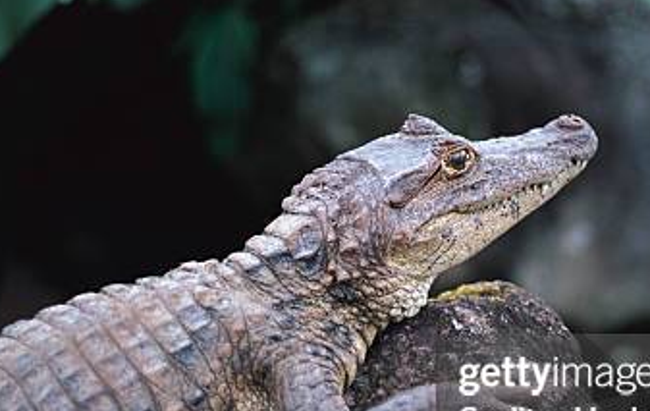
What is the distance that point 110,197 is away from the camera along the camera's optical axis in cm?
792

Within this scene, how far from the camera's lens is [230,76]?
23.0ft

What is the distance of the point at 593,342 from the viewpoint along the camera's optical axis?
6.07 metres

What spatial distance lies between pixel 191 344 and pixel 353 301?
0.50 meters

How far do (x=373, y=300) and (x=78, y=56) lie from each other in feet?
14.1

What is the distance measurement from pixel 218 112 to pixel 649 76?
7.30 ft

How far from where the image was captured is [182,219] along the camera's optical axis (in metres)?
7.93

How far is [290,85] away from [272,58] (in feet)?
0.62

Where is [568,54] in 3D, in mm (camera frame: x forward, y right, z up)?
(7103, 1249, 772)

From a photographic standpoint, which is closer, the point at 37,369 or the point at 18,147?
the point at 37,369

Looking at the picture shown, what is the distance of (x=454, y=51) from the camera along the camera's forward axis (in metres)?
6.94

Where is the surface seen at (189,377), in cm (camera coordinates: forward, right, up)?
(341, -34, -43)

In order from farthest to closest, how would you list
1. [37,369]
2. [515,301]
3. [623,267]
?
[623,267]
[515,301]
[37,369]

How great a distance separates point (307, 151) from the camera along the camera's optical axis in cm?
707

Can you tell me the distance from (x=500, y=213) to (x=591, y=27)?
11.8 feet

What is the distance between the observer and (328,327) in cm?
365

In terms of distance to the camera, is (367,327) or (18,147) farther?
(18,147)

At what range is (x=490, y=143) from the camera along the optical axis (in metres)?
4.00

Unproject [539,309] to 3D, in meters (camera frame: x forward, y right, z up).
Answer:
(4.01, 0.63, -0.30)

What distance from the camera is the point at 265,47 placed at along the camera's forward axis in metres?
7.20

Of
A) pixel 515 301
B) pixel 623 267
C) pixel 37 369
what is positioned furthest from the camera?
pixel 623 267

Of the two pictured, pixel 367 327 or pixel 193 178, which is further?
pixel 193 178

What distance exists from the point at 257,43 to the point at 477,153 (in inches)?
136
